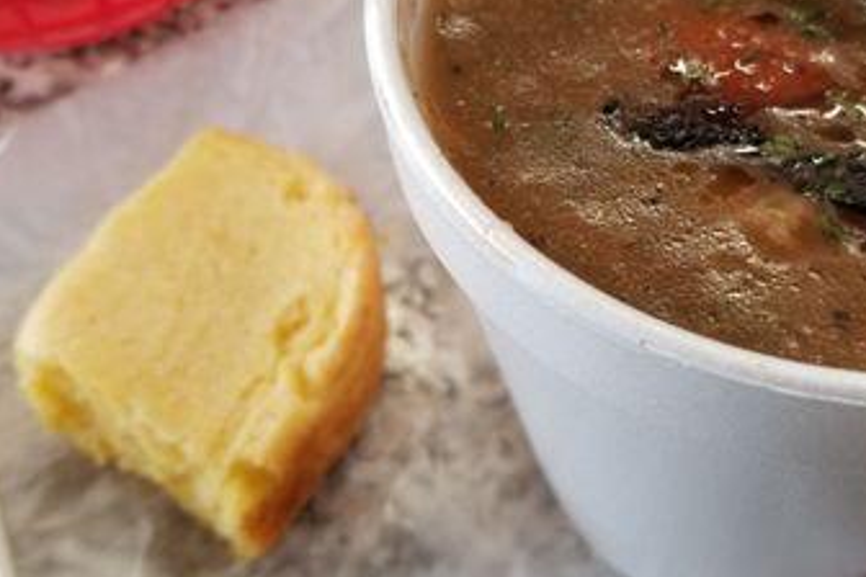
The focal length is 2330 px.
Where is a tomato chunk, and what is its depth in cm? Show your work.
Pixel: (751, 57)
Endpoints: (673, 37), (831, 83)
Span in pixels = sqrt((831 - 673)^2 + (83 - 37)^2) = 165 px
Actual span: about 2.0 cm
Depth = focal length * actual span / span in pixels = 2330 * 2.0 / 165 = 28.2 cm
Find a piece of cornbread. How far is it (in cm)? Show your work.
Pixel: (217, 333)
Endpoints: (171, 493), (269, 148)
Span in pixels = sqrt((269 - 171)^2 + (493 - 148)^2) = 359 px
Actual span: about 4.9 cm
Depth = focal length * actual span / span in pixels = 2330 * 4.9 / 359 = 31.8 cm
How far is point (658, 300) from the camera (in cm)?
25.6
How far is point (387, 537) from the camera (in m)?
0.316
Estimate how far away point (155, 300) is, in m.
0.320
